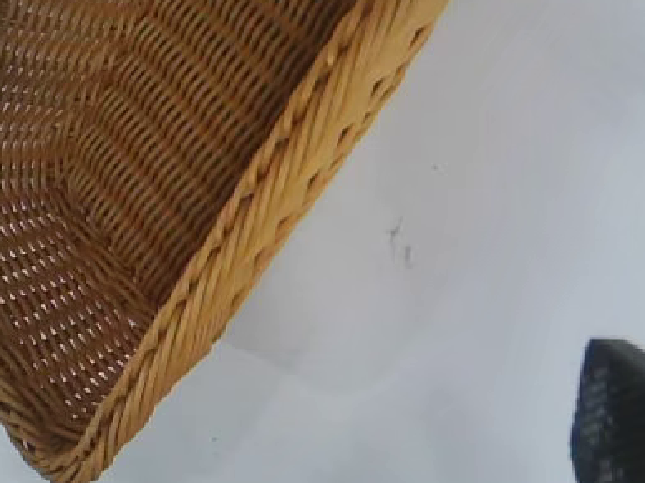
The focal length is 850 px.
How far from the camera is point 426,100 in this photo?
0.308 m

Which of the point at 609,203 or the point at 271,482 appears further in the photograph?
the point at 271,482

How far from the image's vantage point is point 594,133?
27.8cm

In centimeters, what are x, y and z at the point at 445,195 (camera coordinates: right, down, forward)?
(4.4, -1.7, 30.9)

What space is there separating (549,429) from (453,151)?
100 mm

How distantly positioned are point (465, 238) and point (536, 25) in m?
0.077

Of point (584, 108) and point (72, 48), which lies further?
point (72, 48)

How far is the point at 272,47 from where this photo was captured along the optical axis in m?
0.345

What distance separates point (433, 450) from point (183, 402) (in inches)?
5.16

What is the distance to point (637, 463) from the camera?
0.110 meters

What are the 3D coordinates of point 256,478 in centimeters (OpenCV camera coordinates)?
(-3.0, 10.5, 38.6)

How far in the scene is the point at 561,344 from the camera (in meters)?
0.296

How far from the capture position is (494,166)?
0.297 m

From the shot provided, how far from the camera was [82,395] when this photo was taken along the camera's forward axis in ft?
1.162

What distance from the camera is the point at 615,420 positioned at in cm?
11.4

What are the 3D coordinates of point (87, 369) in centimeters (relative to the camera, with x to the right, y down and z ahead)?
(-10.1, 5.5, 36.5)

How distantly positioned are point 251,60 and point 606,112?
0.481 ft

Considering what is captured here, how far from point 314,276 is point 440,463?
0.280 feet

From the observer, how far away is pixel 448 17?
11.83 inches

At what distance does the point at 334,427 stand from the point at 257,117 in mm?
132

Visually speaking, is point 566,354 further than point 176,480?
No
